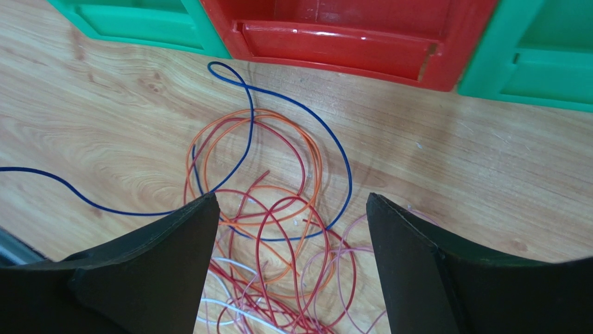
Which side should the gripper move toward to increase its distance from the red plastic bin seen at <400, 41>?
left
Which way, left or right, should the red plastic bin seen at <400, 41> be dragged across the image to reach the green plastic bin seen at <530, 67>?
right
